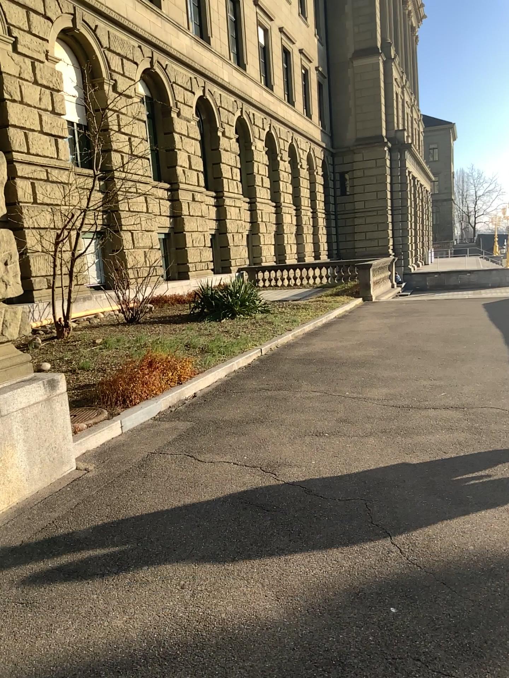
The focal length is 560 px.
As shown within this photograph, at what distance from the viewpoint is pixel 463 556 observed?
8.82ft

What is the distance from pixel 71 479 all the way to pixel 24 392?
2.24 ft

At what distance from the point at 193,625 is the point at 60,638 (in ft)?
1.72

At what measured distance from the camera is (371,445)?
4172 mm

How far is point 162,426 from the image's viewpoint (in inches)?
191

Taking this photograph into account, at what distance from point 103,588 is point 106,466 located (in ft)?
4.86

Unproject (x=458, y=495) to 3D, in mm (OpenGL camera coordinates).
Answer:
(1204, -962, -3303)

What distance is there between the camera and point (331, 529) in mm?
2967

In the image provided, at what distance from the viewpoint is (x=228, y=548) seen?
2824mm

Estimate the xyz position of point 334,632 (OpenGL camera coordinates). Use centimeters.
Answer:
(32, -118, -220)

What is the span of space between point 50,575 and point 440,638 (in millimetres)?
1760

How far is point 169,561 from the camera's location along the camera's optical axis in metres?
2.73

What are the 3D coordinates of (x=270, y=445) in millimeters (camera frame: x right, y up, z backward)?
(129, -862, -4273)

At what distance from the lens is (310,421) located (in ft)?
15.7

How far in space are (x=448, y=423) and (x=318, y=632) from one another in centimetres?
267

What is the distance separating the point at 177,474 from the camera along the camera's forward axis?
3783 mm

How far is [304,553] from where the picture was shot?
2.75 meters
